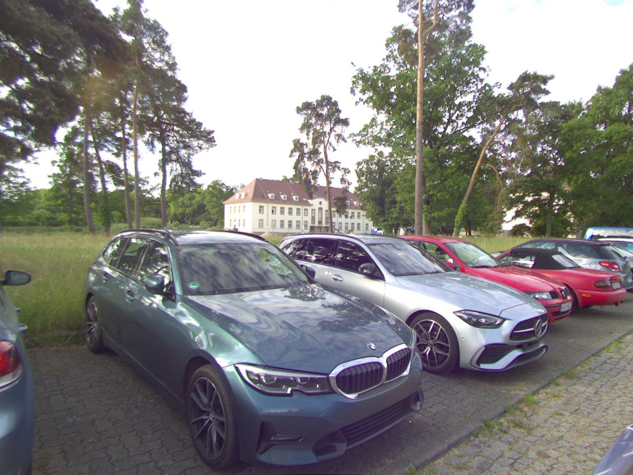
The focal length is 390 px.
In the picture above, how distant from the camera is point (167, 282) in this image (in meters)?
3.48

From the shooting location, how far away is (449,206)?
49202mm

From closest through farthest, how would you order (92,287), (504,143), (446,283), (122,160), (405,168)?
(446,283)
(92,287)
(122,160)
(504,143)
(405,168)

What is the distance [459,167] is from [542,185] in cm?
1037

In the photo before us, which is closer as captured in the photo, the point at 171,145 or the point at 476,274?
the point at 476,274

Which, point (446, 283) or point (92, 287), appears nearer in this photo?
point (446, 283)

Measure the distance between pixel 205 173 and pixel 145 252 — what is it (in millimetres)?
47653

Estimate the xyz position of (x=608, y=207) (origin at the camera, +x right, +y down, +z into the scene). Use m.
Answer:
(43.15, -4.29, 57.19)

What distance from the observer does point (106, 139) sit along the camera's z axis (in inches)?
1674

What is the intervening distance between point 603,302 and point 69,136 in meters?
51.8

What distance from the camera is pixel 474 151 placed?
54508mm

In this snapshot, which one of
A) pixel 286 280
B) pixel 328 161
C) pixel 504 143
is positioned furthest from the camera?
pixel 328 161

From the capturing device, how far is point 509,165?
46.6 metres

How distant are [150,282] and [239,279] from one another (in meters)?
1.56

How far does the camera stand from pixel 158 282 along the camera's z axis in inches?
133

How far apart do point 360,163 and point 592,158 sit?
39212 mm

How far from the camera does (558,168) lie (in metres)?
53.4

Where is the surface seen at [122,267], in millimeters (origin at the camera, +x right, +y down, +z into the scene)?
(-2140, 321, 4383)

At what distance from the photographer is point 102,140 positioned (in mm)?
46691

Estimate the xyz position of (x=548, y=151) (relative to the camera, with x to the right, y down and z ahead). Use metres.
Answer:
(33.48, -11.94, 55.92)

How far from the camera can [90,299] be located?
18.1 ft

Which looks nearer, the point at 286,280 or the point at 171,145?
the point at 286,280

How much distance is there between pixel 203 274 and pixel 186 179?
155 feet
